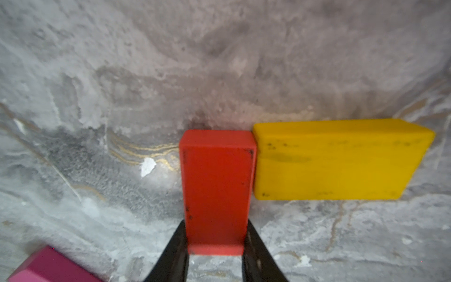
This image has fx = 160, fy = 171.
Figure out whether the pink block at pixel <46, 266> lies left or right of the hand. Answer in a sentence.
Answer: To line up with the pink block at pixel <46, 266>, the gripper must shift left.
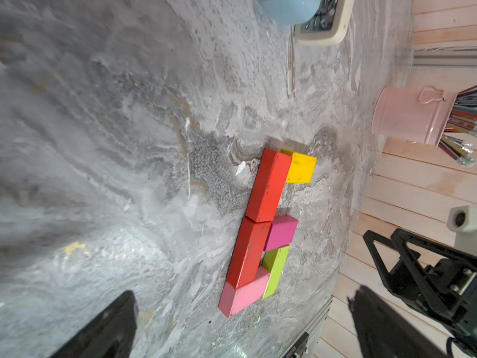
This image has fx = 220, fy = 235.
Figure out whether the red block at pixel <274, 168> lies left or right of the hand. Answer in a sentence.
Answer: To line up with the red block at pixel <274, 168>, the gripper must shift right.
